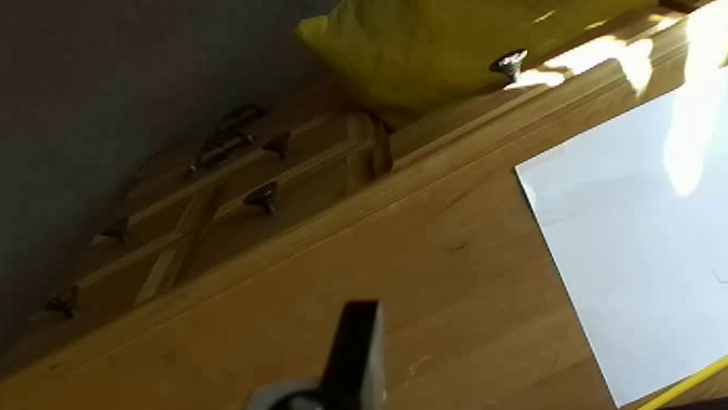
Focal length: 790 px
the yellow pencil located at <706, 373>/the spot at <212, 4> farther from lens - the spot at <212, 4>
distance the yellow pencil located at <706, 373> to the white paper sheet located at <637, 269> - 10.9 cm
the spot at <670, 181> camera distance - 52.9 cm
depth at the white paper sheet located at <637, 269> - 55.0 cm
d(the spot at <670, 181>, the spot at <9, 141>) - 108.0 cm
